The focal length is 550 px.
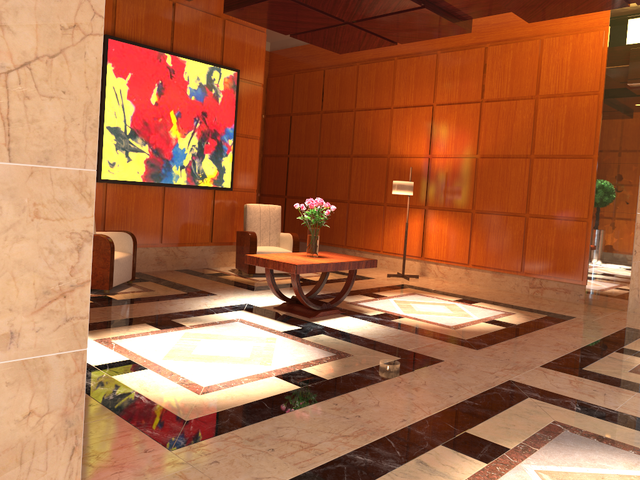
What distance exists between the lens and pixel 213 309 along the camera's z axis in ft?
17.4

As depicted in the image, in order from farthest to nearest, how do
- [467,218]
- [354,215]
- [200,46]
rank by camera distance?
1. [354,215]
2. [467,218]
3. [200,46]

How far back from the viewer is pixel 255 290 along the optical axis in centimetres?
640

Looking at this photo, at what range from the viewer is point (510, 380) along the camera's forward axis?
147 inches

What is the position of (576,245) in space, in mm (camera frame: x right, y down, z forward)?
(3284, 352, 7088)

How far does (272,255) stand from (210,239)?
9.04ft

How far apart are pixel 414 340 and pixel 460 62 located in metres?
5.11

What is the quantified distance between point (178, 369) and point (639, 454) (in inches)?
102

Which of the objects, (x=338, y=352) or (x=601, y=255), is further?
(x=601, y=255)

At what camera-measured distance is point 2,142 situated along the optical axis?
1.62 metres

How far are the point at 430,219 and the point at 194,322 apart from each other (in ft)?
15.9

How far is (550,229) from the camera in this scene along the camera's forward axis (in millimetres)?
7317

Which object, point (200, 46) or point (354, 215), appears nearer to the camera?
point (200, 46)

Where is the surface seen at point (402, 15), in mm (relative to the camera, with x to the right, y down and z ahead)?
(948, -2330, 6390)

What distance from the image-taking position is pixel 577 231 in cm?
708

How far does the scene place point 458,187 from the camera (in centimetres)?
826

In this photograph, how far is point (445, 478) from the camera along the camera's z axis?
235 centimetres

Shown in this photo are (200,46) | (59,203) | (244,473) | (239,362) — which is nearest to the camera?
(59,203)

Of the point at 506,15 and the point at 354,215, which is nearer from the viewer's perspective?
the point at 506,15

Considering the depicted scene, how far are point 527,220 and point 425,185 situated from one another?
5.60ft

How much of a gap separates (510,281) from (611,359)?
10.9ft

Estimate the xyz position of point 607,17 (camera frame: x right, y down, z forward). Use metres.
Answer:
(3.58, -2.50, 6.91)

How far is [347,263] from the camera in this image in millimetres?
5354
